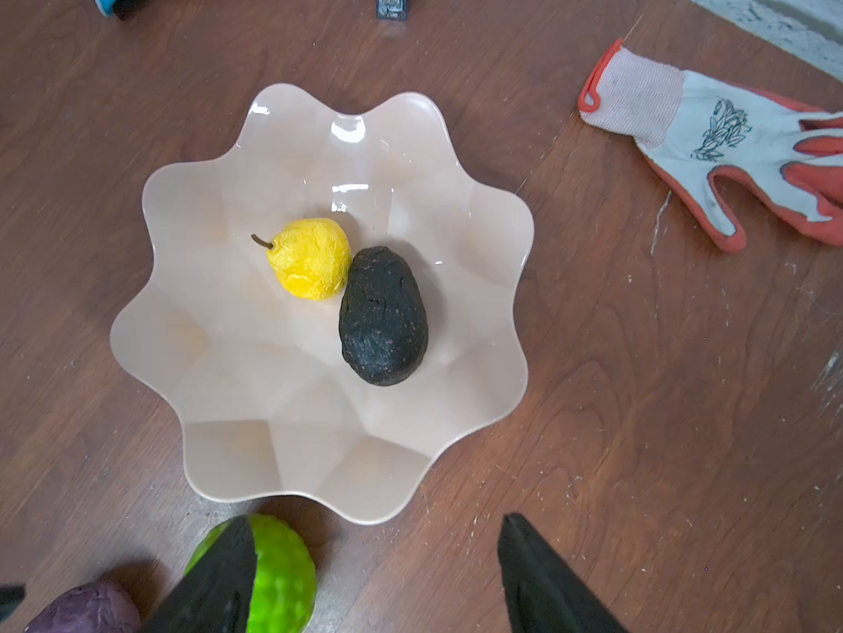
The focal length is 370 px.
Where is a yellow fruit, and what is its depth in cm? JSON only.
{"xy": [308, 254], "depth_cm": 24.1}
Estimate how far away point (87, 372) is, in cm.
29.3
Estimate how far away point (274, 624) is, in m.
0.194
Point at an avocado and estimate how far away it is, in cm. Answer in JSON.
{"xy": [382, 307], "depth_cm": 22.3}
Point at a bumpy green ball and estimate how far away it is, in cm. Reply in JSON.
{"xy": [286, 579], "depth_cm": 20.6}
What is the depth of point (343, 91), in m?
0.324
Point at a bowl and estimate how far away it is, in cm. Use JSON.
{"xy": [234, 349], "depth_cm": 26.6}
